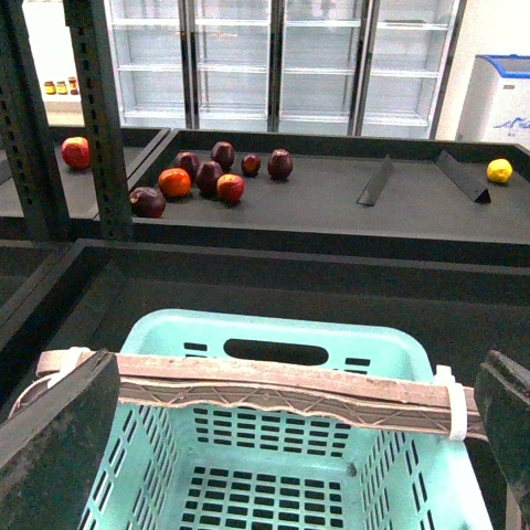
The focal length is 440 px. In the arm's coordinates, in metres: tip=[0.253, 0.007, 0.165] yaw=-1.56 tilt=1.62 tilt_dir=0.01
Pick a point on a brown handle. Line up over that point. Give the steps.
Brown handle: at (278, 393)
Where the gripper would land: below the picture
Error right in the picture ≈ 0.007 m
Error up in the picture ≈ 0.095 m
Picture right, in the arm's axes = (cos(yaw), sin(yaw)) = (cos(-1.56), sin(-1.56)) = (0.011, -1.000)
Picture up, in the arm's axes = (-sin(yaw), cos(yaw)) = (1.000, 0.011)
Move = error right × picture right + error up × picture up = 0.007 × (0.011, -1.000) + 0.095 × (1.000, 0.011) = (0.095, -0.006) m
Target = tip + move = (0.253, 0.007) + (0.095, -0.006) = (0.348, 0.001) m
Distance to move = √(0.095² + (-0.006)²) = 0.095 m
Lined up before moving (within 0.02 m)? 0.095 ≥ 0.02, so no
